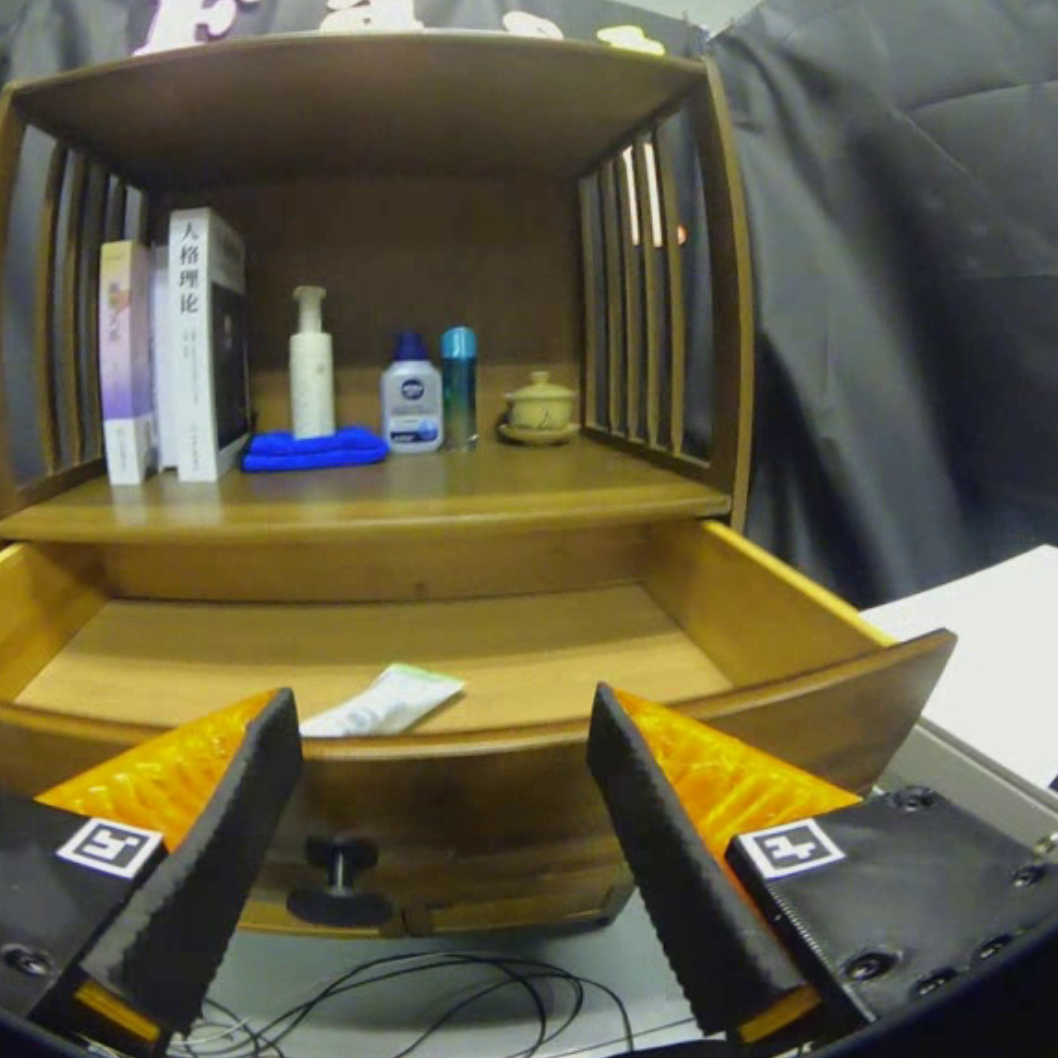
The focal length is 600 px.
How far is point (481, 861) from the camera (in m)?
0.17
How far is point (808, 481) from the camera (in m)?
1.00
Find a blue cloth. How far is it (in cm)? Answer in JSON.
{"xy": [349, 448], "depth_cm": 54.0}
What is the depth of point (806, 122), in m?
0.99
